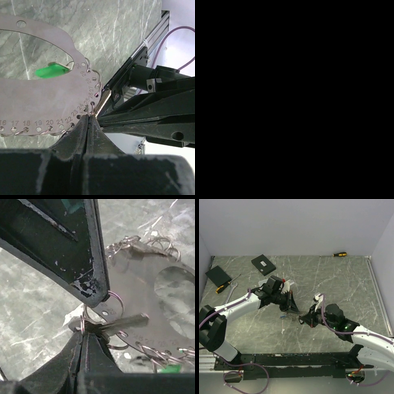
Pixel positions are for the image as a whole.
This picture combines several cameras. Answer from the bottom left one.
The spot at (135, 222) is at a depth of 314 millimetres.
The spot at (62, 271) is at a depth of 132 millimetres.
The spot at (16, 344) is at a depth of 332 millimetres.
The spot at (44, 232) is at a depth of 126 millimetres.
